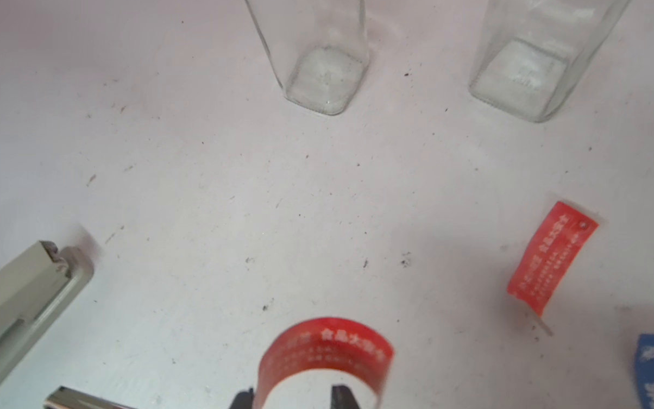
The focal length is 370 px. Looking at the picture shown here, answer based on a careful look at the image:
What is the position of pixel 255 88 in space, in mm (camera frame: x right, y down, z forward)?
(-60, -87, 291)

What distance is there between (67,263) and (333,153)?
205mm

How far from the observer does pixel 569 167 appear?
22.6 centimetres

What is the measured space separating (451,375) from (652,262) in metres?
0.115

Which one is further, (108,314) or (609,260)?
(108,314)

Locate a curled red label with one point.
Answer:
[323, 355]

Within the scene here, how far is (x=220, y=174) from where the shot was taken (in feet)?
0.875

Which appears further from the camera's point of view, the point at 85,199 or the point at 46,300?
the point at 85,199

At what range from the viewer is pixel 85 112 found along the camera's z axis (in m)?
0.315

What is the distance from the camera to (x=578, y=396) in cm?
18.6

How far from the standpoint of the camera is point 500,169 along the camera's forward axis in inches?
9.16

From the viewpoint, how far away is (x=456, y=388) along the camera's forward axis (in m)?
0.195

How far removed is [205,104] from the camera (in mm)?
294

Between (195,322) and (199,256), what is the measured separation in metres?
0.041

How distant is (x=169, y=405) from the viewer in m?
0.214

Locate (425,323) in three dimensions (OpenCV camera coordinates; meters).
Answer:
(0.053, 0.061, 0.208)

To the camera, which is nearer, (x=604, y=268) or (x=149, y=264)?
(x=604, y=268)

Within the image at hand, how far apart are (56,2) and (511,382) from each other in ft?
1.745
